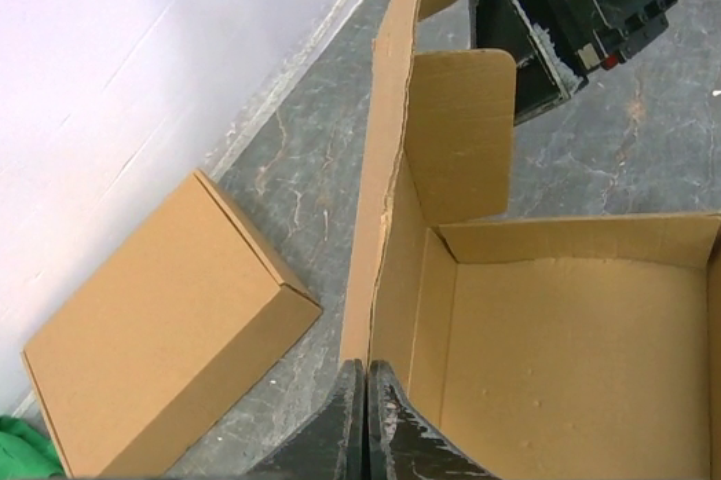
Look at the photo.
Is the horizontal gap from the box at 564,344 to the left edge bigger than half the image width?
yes
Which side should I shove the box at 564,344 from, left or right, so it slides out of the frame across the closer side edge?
left
